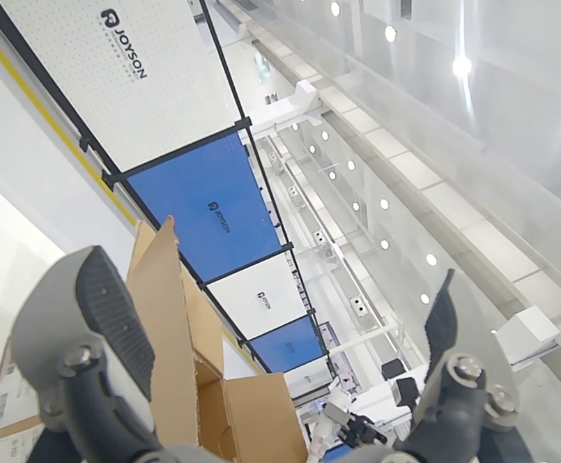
**Determine whether the spot at (x=383, y=127) is located at a distance greater than 600 cm from the camera. (yes/no)**
Yes

**camera to the spot at (x=407, y=106) distance pls
Report lengths in centimeters. Round it. Digits only.**
1002

**How far is the spot at (x=531, y=396) from where the picture was taken? Report lengths in centimeters. Round it. Digits only.**
751

**Camera distance of the spot at (x=30, y=41)? Report lengths in centimeters. Round it. Digits only.**
187

**What's the z-distance of the spot at (x=242, y=136) from the camera? Report lengths in centimeters. Round it. Digits only.**
263

**Which of the spot at (x=79, y=87) or the spot at (x=516, y=103) is the shorter distance from the camera?**
spot at (x=79, y=87)

**Please estimate how far the spot at (x=242, y=136) lies from the spot at (x=516, y=103). Report lengths in centimeters. Round it. Digits only.**
759

**what's the real distance the spot at (x=79, y=87) to the spot at (x=30, y=41)
Report lengths in centimeters. Round it. Digits only.**
32

